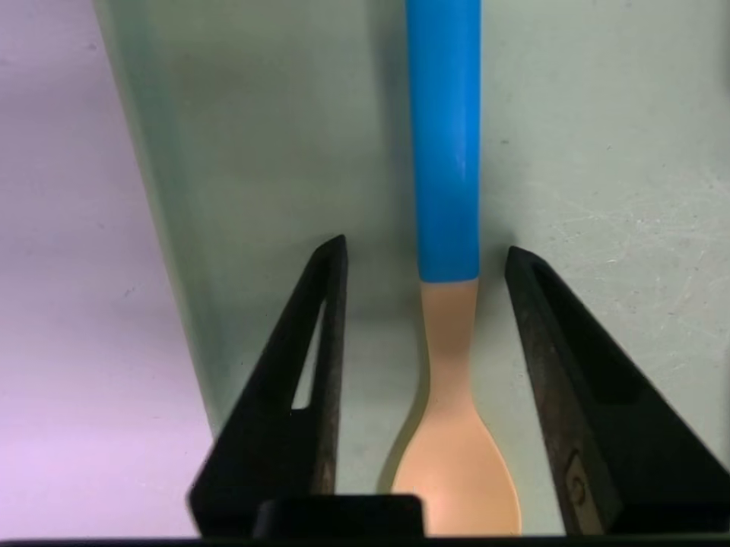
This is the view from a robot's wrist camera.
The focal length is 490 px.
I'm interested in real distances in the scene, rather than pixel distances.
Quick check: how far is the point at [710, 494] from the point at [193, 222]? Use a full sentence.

Measured in 3D, the distance from the point at [710, 494] to the point at [193, 222] is 4.6 inches.

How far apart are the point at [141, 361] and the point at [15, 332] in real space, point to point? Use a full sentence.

The distance separating the point at [141, 361] and the point at [15, 332] is roughly 1.4 inches.

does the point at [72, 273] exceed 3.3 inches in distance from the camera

yes

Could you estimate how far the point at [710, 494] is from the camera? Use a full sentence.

The point at [710, 494] has a depth from the camera of 2.6 inches.

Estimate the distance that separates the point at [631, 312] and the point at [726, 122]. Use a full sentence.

Between the point at [631, 312] and the point at [726, 122], the distance is 2.0 inches.

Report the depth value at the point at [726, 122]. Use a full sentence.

Looking through the camera, the point at [726, 122] is about 4.4 inches away.

